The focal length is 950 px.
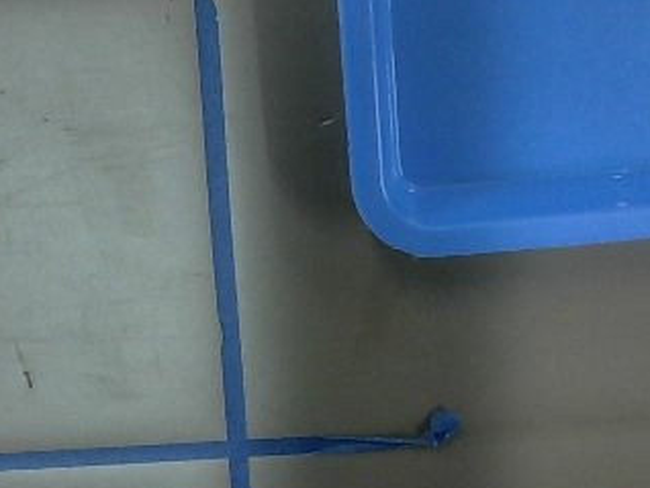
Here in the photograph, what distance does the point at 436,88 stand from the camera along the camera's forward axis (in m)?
0.435

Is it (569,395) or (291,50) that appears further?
(569,395)

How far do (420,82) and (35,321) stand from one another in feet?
0.714

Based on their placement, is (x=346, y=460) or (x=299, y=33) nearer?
(x=299, y=33)

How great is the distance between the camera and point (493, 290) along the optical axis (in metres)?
0.468

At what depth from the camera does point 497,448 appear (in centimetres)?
49.5

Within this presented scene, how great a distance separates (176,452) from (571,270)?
21.5cm

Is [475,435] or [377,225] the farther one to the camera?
[475,435]

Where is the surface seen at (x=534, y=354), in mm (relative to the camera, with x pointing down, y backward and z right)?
(54, -480, 102)

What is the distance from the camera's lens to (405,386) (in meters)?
0.481

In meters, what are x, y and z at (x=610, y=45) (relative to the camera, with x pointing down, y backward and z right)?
(-0.089, -0.433, 0.127)

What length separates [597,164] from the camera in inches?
17.72

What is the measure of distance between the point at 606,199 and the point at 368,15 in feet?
0.452

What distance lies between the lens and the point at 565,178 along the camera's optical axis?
45.1 cm

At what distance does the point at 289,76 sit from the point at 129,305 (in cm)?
13.6

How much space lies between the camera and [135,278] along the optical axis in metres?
0.455

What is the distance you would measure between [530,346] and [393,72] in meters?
0.153

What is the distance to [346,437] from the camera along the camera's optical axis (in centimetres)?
48.8

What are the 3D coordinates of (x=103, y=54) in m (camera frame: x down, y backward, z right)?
(-0.086, -0.421, -0.101)

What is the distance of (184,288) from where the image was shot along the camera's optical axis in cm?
45.8

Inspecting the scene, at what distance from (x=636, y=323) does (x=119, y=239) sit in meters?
0.254
